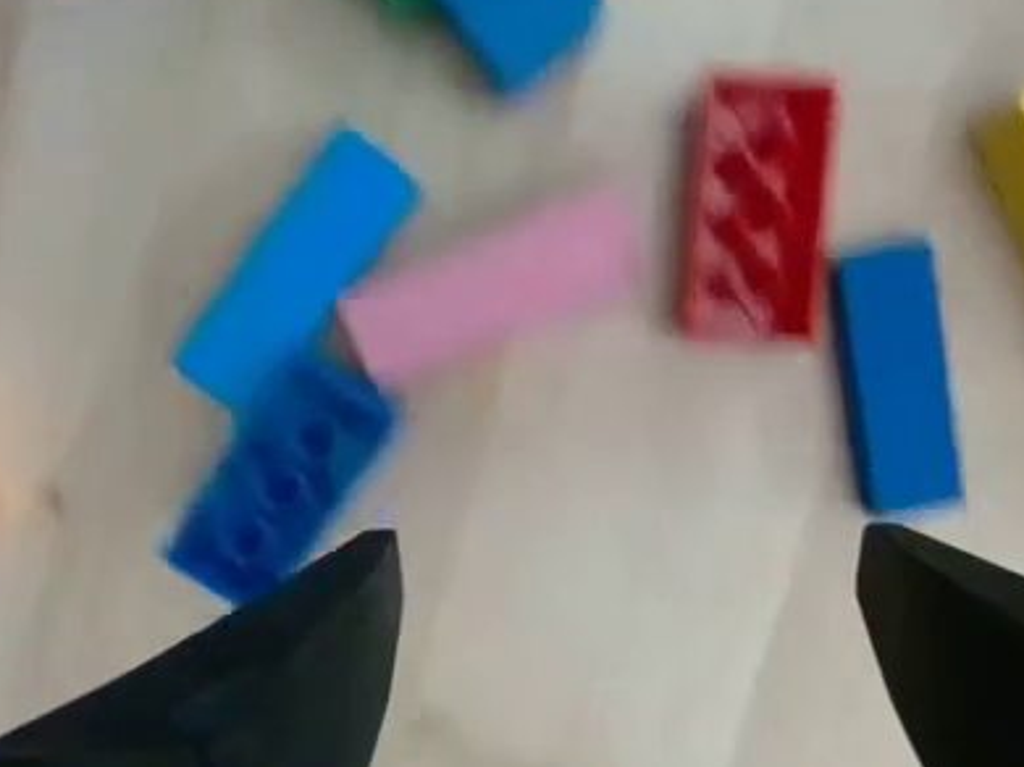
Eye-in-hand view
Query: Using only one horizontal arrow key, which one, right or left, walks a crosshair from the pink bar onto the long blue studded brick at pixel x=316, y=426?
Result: Left.
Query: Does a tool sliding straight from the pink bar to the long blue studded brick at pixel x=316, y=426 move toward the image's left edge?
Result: Yes.
